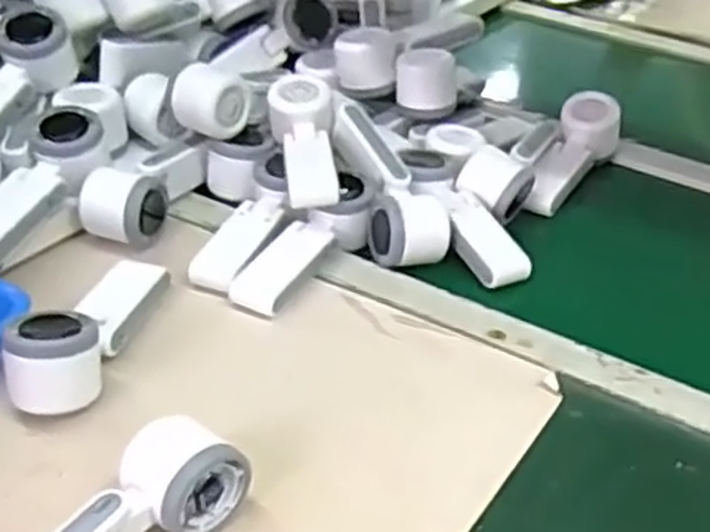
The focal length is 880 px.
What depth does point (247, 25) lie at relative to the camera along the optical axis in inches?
36.84

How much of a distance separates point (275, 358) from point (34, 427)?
6.59 inches

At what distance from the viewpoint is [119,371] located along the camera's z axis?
24.86 inches

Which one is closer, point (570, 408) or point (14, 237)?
point (570, 408)

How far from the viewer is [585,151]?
34.10 inches

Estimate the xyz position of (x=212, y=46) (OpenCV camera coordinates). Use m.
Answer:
(-0.144, -0.223, 0.938)

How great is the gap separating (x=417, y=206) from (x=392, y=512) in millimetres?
292

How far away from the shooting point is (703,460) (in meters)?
0.554

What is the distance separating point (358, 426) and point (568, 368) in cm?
16.3

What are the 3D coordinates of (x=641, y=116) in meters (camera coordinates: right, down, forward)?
(0.547, -0.286, 1.671)

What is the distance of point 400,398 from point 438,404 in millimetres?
27

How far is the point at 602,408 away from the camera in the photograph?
0.597 meters

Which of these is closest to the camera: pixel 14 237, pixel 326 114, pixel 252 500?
pixel 252 500

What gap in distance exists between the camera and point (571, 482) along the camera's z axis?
1.798ft

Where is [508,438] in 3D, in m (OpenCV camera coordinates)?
(0.102, 0.115, 0.574)

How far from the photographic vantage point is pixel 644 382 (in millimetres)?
624

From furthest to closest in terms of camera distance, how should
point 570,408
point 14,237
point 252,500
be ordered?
point 14,237 > point 570,408 > point 252,500

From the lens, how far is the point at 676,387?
0.618 meters

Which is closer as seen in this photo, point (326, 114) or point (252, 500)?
point (252, 500)

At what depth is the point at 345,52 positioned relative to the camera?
0.888m

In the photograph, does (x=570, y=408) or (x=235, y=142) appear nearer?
(x=570, y=408)

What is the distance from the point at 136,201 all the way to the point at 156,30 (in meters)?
0.237

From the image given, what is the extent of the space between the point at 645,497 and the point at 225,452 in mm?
261
